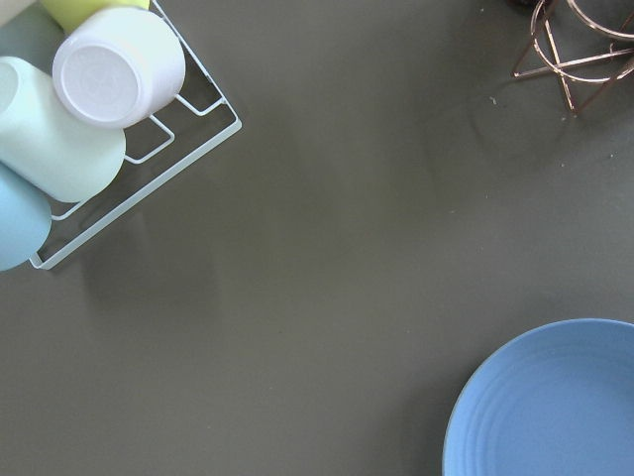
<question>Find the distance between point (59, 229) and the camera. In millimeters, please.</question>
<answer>Roughly 427 millimeters</answer>
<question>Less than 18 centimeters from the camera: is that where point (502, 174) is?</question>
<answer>No</answer>
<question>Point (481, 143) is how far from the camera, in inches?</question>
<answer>Roughly 15.6 inches</answer>
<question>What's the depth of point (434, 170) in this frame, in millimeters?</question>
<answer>Roughly 399 millimeters</answer>
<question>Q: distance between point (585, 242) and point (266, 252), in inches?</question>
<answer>Roughly 10.5 inches</answer>
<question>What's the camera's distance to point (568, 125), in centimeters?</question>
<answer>Roughly 39.2 centimeters</answer>
